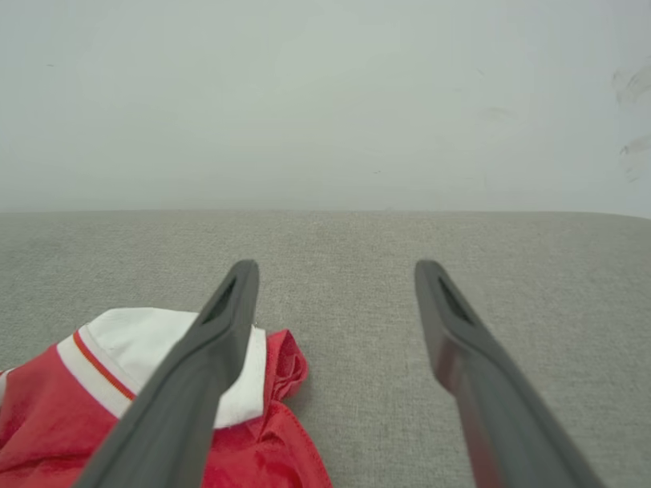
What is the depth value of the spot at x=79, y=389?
approx. 7.8 in

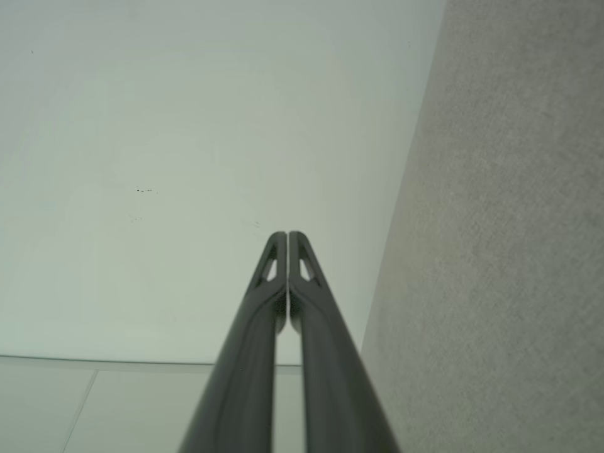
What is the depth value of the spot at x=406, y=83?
approx. 21.4 in

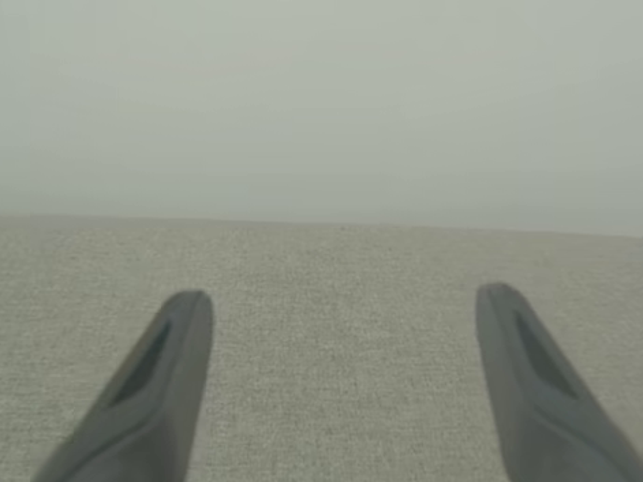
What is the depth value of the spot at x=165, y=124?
approx. 23.9 in

